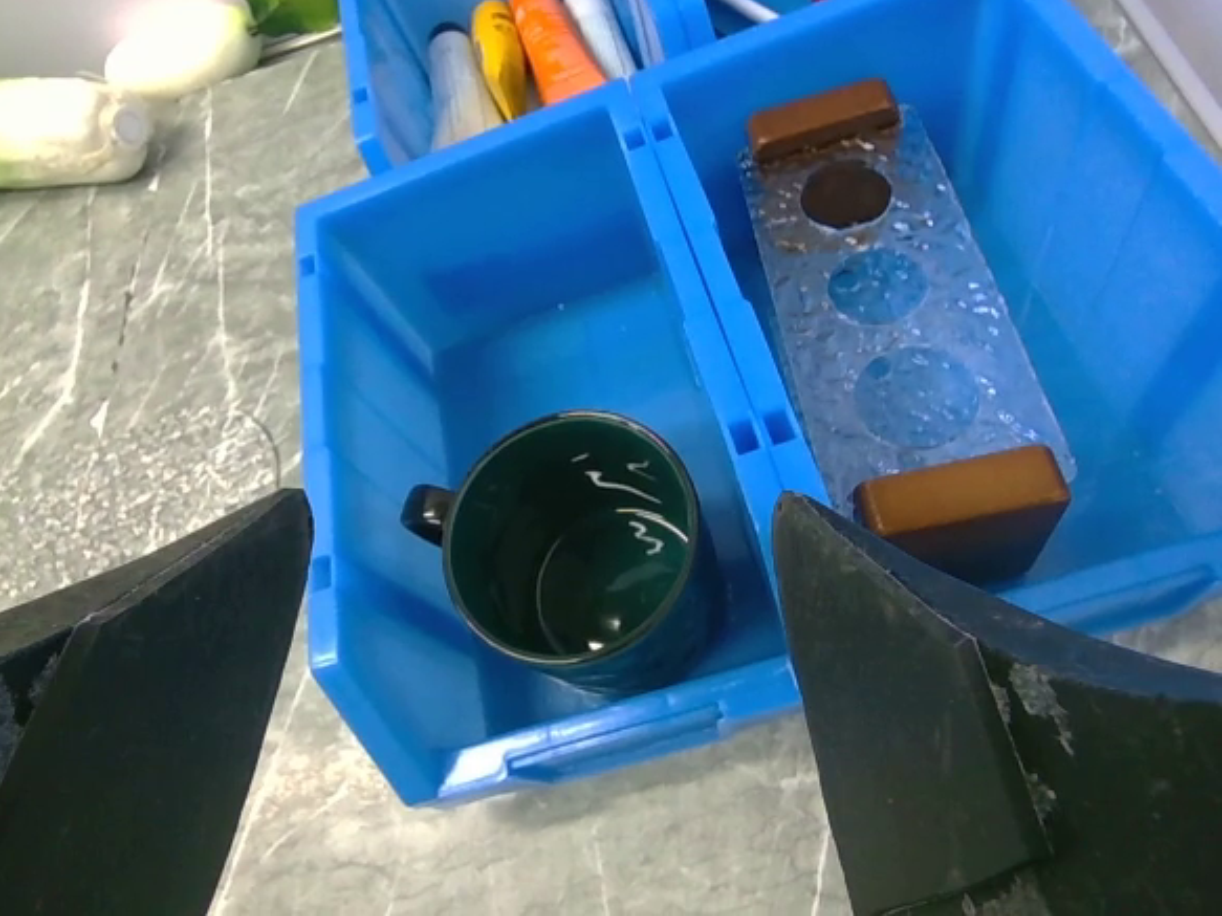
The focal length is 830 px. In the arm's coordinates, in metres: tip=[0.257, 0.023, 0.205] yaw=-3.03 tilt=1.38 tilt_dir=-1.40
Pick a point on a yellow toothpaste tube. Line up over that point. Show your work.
Yellow toothpaste tube: at (499, 57)
Spot straight below the gripper: (719, 694)
Gap right in the image ≈ -0.086 m
Gap up in the image ≈ 0.334 m
Image right, in the arm's axes = (cos(yaw), sin(yaw)) = (cos(-3.03), sin(-3.03)) = (-0.994, -0.111)
Image up, in the arm's axes = (-sin(yaw), cos(yaw)) = (0.111, -0.994)
Move = gap right * image right + gap up * image up = -0.086 * (-0.994, -0.111) + 0.334 * (0.111, -0.994) = (0.123, -0.322) m
New position = tip + move = (0.257, 0.023) + (0.123, -0.322) = (0.380, -0.299) m
Length of the move = sqrt(0.123^2 + (-0.322)^2) = 0.345 m
Lined up before the move (within 0.02 m)? 0.345 >= 0.02, so no
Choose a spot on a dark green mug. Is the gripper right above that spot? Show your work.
Dark green mug: at (573, 550)
Spot straight below the gripper: (719, 694)
Gap right in the image ≈ -0.055 m
Gap up in the image ≈ 0.058 m
Image right, in the arm's axes = (cos(yaw), sin(yaw)) = (cos(-3.03), sin(-3.03)) = (-0.994, -0.111)
Image up, in the arm's axes = (-sin(yaw), cos(yaw)) = (0.111, -0.994)
Move = gap right * image right + gap up * image up = -0.055 * (-0.994, -0.111) + 0.058 * (0.111, -0.994) = (0.061, -0.052) m
New position = tip + move = (0.257, 0.023) + (0.061, -0.052) = (0.318, -0.029) m
Length of the move = sqrt(0.061^2 + (-0.052)^2) = 0.080 m
Lined up (within 0.02 m)? 0.080 >= 0.02, so no
